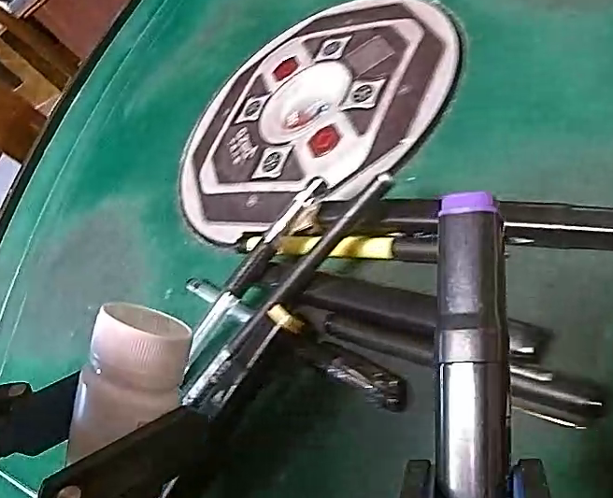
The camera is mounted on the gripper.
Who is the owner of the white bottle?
The photo does not show who owns the white bottle.
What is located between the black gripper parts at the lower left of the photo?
A white container with a ribbed top is located between the black gripper parts.
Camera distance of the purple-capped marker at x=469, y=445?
about 0.103 m
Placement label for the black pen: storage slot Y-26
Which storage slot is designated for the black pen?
Storage slot Y-26
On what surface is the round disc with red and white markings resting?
The round disc is resting on a green surface.
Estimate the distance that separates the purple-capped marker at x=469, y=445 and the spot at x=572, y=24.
about 0.242 m
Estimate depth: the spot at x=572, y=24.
about 0.258 m
